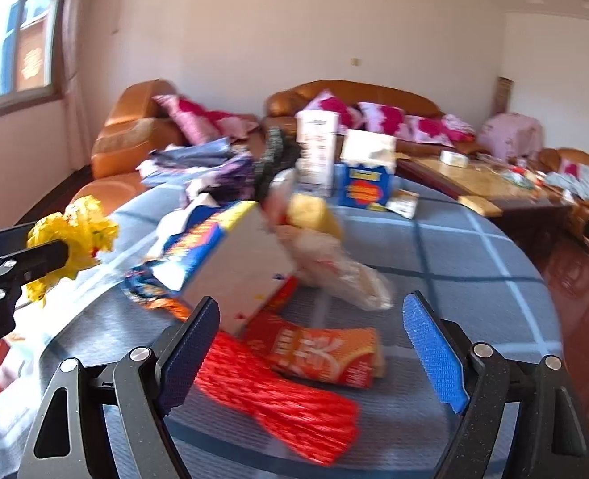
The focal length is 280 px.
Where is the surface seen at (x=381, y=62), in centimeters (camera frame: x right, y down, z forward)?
(94.5, -195.3, 249.4)

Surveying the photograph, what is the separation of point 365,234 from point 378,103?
2.55 meters

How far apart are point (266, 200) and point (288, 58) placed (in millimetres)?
2698

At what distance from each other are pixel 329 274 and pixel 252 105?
266.9 cm

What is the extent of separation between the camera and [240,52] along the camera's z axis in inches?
85.34

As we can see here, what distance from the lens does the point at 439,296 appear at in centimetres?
23.6

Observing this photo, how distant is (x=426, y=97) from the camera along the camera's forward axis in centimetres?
279.1

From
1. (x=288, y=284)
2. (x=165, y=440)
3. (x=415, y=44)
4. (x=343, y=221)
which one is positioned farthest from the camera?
(x=415, y=44)

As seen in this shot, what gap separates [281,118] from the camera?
85.87 inches

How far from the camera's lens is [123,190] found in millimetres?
937

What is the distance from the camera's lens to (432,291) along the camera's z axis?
9.65 inches

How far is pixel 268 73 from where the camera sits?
2.35m

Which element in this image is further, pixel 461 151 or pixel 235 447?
pixel 461 151

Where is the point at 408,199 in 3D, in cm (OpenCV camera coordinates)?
(17.3, -6.1, 39.3)

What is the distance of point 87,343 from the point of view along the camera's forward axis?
0.15 meters

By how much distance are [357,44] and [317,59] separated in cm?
50.0

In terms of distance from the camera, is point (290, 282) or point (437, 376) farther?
point (290, 282)

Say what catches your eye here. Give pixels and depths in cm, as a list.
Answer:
- orange packet [326, 351]: 16.7 cm
